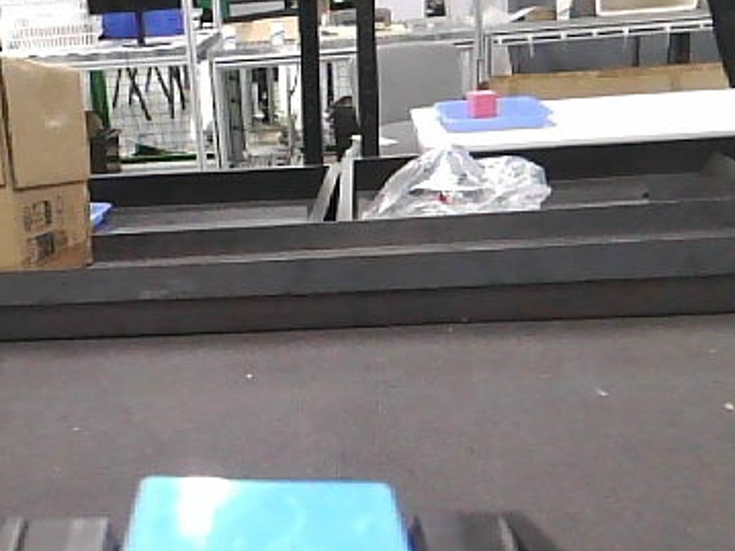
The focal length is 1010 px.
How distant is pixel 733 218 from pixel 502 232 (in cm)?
24.9

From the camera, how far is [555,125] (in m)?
2.152

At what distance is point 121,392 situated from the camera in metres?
0.876

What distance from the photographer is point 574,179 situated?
1908 millimetres

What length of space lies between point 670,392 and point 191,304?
446mm

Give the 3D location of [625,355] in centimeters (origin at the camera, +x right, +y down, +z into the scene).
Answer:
(22.1, 7.0, 90.7)

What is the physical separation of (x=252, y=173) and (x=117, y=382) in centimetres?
94.6

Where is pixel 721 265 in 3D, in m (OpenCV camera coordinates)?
(0.320, -0.008, 0.975)

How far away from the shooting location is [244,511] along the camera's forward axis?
10.3 centimetres

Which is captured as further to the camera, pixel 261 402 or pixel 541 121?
pixel 541 121

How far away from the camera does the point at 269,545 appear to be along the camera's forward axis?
9.7cm

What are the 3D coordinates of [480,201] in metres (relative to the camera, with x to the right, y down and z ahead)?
(0.174, -0.115, 1.623)

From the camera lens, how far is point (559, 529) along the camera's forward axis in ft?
2.124

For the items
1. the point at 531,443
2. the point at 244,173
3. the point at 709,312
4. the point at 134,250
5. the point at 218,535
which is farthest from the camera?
the point at 244,173

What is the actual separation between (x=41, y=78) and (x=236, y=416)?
46.6cm

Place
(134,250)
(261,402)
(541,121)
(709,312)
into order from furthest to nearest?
1. (541,121)
2. (134,250)
3. (709,312)
4. (261,402)

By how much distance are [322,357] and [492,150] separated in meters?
1.082

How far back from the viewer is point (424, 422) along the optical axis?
79.9cm

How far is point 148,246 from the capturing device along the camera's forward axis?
120.6cm

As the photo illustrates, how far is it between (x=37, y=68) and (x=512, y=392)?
1.944 feet

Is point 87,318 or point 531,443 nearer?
point 531,443

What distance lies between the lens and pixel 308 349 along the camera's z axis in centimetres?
95.4

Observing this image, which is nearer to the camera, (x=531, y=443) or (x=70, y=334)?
(x=531, y=443)
